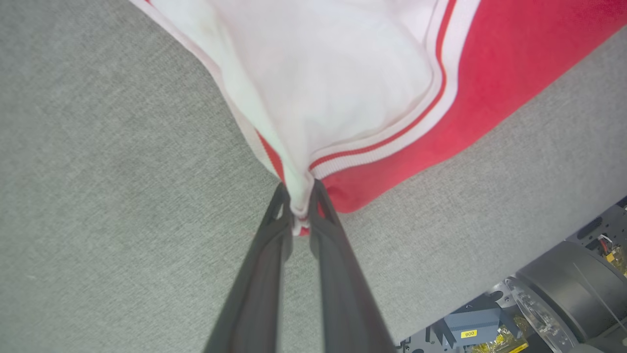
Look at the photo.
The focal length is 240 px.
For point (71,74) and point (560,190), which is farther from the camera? Between point (71,74) and point (560,190), the greater distance from the camera belongs to point (560,190).
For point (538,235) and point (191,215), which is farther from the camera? Between point (538,235) and point (191,215), the greater distance from the camera belongs to point (538,235).
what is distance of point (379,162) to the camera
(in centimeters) Point (379,162) lies at roughly 13.2 cm from the camera.
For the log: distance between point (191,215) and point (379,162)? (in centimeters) Straight-line distance, point (191,215) to point (379,162): 11.0 cm.
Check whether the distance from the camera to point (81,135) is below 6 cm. No.
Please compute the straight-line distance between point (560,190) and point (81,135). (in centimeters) Point (81,135) lies at a distance from point (560,190) of about 29.9 cm.
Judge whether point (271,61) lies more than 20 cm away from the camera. No.
